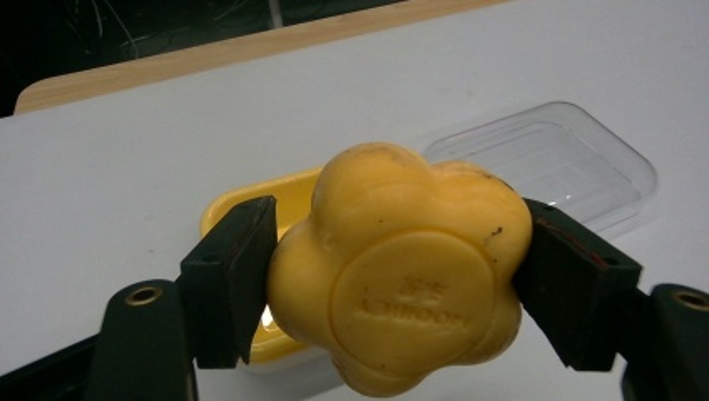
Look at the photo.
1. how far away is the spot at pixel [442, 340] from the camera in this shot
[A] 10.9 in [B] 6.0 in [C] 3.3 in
C
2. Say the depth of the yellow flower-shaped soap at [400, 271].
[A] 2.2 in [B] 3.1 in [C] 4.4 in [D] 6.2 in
B
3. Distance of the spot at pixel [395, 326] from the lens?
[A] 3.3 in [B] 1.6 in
A
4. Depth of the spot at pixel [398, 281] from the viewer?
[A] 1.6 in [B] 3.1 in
B
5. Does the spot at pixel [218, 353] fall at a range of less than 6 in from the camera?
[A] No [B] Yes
B
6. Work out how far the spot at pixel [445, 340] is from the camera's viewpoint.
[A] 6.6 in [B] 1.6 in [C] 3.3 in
C
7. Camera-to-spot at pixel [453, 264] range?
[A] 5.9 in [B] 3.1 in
B
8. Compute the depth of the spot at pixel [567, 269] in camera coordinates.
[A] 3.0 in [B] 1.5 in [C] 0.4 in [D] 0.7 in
A
